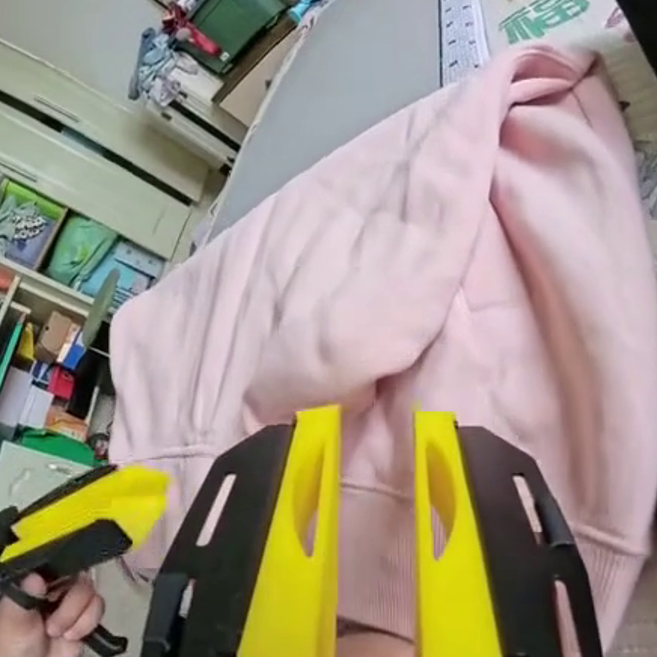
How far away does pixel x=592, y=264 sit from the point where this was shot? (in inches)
Close to 7.1 in.
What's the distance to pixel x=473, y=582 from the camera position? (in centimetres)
I'd say 6.1 cm.
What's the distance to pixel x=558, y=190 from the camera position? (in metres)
That's 0.219 m.
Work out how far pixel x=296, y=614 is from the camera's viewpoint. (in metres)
Estimated at 0.058 m.
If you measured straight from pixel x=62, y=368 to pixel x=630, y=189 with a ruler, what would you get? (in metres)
Estimated: 2.708 m.
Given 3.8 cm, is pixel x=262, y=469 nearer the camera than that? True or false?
false
